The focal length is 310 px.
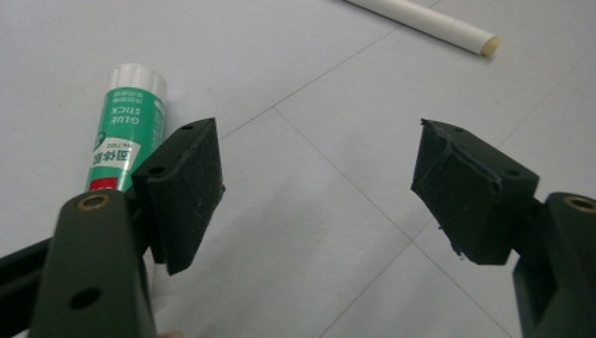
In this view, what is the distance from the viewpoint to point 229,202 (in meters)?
0.131

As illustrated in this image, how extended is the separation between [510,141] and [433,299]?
0.095 meters

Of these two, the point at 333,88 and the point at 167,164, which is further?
the point at 333,88

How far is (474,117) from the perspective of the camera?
162 mm

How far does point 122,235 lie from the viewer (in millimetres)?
62

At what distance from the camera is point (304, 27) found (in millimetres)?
188

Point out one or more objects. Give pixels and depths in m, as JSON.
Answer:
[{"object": "green glue stick", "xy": [125, 134], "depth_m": 0.116}]

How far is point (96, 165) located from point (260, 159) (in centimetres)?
6.5

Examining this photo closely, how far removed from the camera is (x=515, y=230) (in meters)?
0.072

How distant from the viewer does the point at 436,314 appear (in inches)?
4.49

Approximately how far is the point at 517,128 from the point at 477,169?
0.380 ft

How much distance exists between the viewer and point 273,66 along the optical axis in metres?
0.171

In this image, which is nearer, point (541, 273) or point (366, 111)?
point (541, 273)

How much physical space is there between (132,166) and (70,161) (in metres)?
0.048

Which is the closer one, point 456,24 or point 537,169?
point 537,169

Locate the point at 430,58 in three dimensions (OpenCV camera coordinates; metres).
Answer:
(0.080, -0.066, 0.181)

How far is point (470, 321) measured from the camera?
0.114m

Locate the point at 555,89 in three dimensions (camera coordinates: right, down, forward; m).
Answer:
(0.151, -0.046, 0.176)
